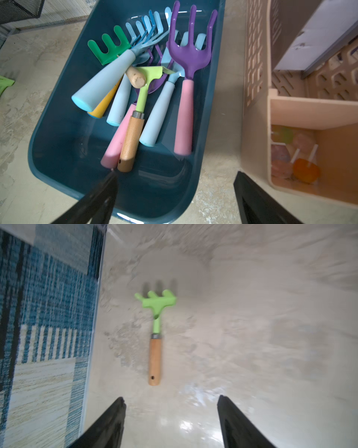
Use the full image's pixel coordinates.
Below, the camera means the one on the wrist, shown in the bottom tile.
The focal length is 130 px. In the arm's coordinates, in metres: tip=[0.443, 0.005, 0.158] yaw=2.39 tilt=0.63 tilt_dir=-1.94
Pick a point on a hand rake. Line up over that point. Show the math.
Hand rake: pixel (155, 340)
Where the gripper would land: (195, 370)
Gap right in the picture: about -0.073 m
Gap up in the picture: about 0.053 m
Picture right, in the arm's axes = (cos(yaw), sin(yaw)) = (cos(2.39), sin(2.39)) = (-0.731, 0.683)
Picture up, in the arm's axes = (-sin(yaw), cos(yaw)) = (-0.683, -0.731)
Move = gap right * picture right + gap up * picture up = -0.073 * (-0.731, 0.683) + 0.053 * (-0.683, -0.731) = (0.017, -0.089) m
Goal = tip + move = (0.443, 0.005) + (0.017, -0.089) = (0.460, -0.084) m
Length of the move = sqrt(0.017^2 + (-0.089)^2) = 0.091 m
Lined up already (within 0.02 m)? 0.091 >= 0.02, so no
